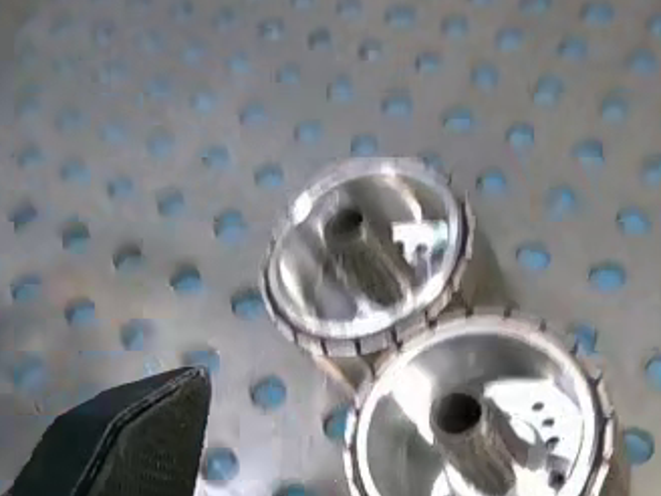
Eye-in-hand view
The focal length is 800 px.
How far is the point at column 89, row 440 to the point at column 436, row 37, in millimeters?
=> 148 mm
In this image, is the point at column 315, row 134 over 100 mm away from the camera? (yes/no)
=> Yes
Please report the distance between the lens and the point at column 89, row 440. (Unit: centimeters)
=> 7.6 cm
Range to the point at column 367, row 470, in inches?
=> 4.1 in
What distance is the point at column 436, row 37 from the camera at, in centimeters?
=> 19.8 cm
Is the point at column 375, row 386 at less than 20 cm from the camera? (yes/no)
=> Yes
